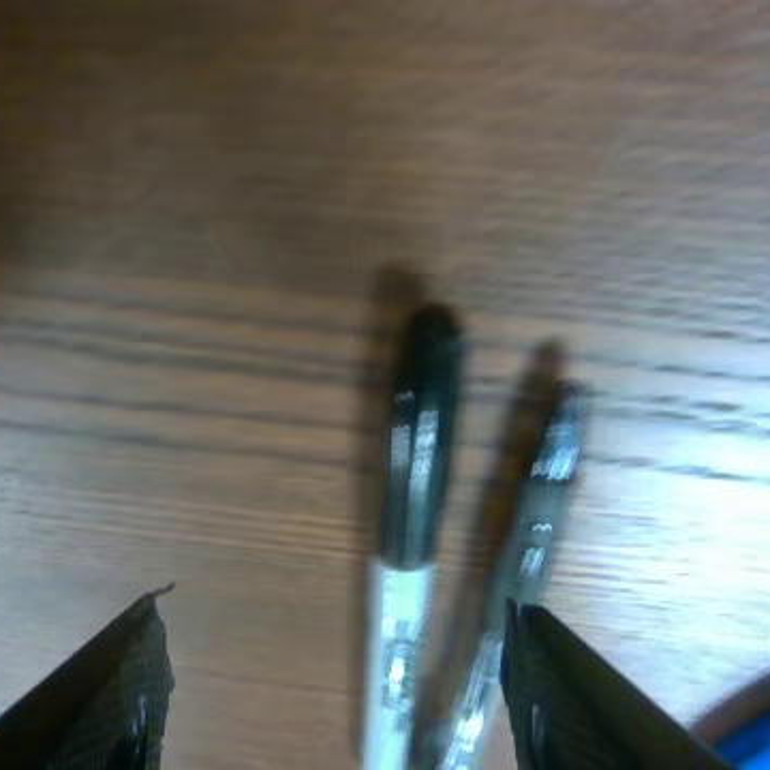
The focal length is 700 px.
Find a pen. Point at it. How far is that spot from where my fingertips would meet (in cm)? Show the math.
Where the fingertips would meet: pixel (338, 638), depth ≈ 9.5 cm
Pen: pixel (424, 396), depth ≈ 12.1 cm
Forward = object depth − fingertip depth = 12.1 − 9.5 = 2.6 cm
Right of the fingertips ≈ 1.5 cm
Down from the fingertips ≈ -3.2 cm
Straight-line distance = √(forward² + right² + down²) = √(2.6² + 1.5² + (-3.2)²) = 4.4 cm
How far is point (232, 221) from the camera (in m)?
0.12
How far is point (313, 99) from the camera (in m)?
0.11
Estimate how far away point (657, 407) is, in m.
0.12
